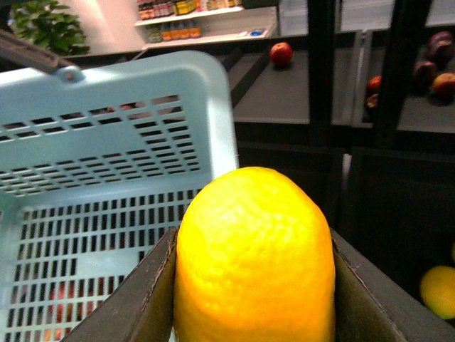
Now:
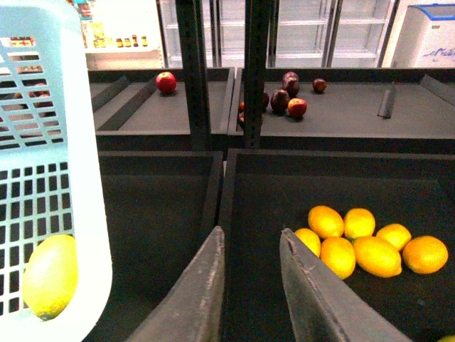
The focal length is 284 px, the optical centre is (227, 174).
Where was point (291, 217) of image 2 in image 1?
[428, 241]
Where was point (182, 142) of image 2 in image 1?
[299, 133]
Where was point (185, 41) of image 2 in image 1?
[315, 25]
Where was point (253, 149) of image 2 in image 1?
[384, 149]
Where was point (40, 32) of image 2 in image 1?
[186, 89]
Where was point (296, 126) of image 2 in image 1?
[443, 112]
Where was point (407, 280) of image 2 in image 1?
out of view
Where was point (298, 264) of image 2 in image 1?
on the gripper
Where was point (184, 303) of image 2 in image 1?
on the gripper
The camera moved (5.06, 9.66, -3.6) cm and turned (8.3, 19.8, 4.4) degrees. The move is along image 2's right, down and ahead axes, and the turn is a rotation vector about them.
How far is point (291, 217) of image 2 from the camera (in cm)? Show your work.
Match in image 1: (428, 241)
Lens distortion: small
Corrected for the turn = (428, 241) rotated by (-8.3, -19.8, -4.4) degrees = (315, 261)
Disparity in y = 261 - 217 = 44 px
Pixels from centre = 261 - 174 = 87 px
Depth = (focal length · move down - pixels from centre · move ahead) / disparity = (284 · 9.66 - 87 · (-3.6)) / 44 = (2743.44 - (-313.2)) / 44 = 3056.64 / 44 = 69.5 cm
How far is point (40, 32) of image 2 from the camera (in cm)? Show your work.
Match in image 1: (186, 89)
Lens distortion: small
Corrected for the turn = (186, 89) rotated by (-8.3, -19.8, -4.4) degrees = (74, 133)
Disparity in y = 133 - 32 = 101 px
Pixels from centre = 133 - 174 = -41 px
Depth = (focal length · move down - pixels from centre · move ahead) / disparity = (284 · 9.66 - (-41) · (-3.6)) / 101 = (2743.44 - 147.6) / 101 = 2595.84 / 101 = 25.7 cm
